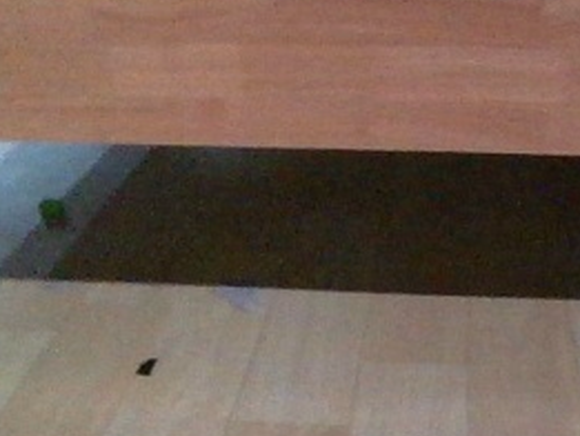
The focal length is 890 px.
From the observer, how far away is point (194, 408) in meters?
1.000

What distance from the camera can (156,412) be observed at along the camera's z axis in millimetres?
998

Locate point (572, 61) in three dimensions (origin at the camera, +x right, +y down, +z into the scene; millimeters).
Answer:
(274, -153, 846)

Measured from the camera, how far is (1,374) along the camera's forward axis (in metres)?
1.086

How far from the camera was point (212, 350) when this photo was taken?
109.6cm

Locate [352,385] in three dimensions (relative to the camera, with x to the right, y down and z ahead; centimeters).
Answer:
(7.2, 19.4, 101.2)

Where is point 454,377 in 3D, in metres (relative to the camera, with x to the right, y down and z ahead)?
(0.192, 0.185, 1.009)

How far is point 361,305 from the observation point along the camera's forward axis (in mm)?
1156

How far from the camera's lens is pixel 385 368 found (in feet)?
3.401

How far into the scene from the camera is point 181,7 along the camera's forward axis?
0.913 metres

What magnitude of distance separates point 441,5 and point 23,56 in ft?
1.399

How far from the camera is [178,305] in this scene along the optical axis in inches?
46.79

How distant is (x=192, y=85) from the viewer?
0.931 meters
